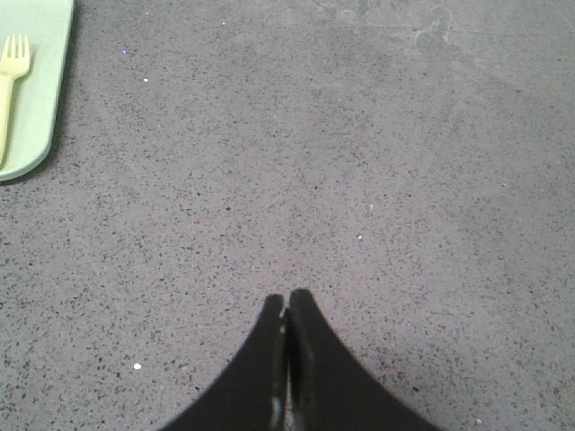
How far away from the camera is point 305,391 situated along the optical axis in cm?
7.3

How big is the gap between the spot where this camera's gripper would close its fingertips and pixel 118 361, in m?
0.193

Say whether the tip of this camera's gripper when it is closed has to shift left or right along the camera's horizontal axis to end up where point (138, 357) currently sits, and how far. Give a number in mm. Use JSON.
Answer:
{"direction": "left", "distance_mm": 91}

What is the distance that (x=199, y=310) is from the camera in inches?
11.42

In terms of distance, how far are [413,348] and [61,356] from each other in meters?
0.218

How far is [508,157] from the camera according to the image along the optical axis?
1.316 ft

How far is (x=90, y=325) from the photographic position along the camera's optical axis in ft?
0.913

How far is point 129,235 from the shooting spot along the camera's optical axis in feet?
1.044

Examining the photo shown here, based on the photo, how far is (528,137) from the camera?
420mm

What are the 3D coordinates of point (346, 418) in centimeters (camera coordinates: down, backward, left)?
(3.0, -6.3, -0.9)

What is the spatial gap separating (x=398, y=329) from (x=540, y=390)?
0.093 m

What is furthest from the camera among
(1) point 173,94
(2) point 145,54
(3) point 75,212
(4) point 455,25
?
(4) point 455,25

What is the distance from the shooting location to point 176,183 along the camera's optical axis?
349 mm

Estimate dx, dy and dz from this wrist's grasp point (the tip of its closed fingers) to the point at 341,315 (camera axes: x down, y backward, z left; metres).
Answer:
(0.042, -0.181, -0.035)

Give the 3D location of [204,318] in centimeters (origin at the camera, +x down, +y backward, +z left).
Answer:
(7.3, -28.7, 5.2)

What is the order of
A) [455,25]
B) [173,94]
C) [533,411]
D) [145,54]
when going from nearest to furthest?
[533,411] < [173,94] < [145,54] < [455,25]

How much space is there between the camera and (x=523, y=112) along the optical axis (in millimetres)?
441

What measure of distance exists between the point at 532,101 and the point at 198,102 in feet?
1.097

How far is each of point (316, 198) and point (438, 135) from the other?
0.143 metres

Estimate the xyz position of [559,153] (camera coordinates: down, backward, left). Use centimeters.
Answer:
(-4.7, -41.1, -25.2)

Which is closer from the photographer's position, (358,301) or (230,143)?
(358,301)

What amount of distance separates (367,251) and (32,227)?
24.0 centimetres

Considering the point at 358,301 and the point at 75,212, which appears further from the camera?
the point at 75,212

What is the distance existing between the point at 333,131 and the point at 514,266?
0.599 feet

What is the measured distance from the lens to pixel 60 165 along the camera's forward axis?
349mm

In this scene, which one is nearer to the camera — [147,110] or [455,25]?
[147,110]

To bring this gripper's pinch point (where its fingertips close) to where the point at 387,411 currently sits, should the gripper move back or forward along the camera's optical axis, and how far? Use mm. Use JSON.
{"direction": "back", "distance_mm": 52}
